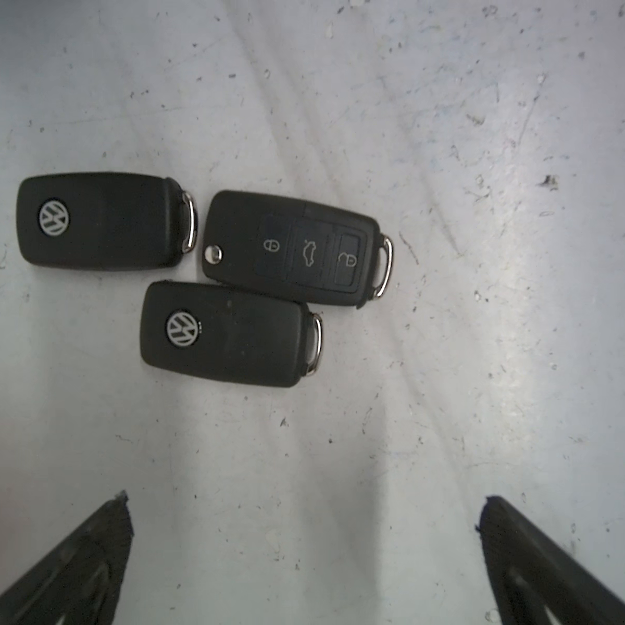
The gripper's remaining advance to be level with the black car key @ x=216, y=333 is 1.8 inches.
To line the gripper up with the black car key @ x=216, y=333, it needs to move 1.1 inches to the left.
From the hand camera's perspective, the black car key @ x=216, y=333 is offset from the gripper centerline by 1.0 inches up.
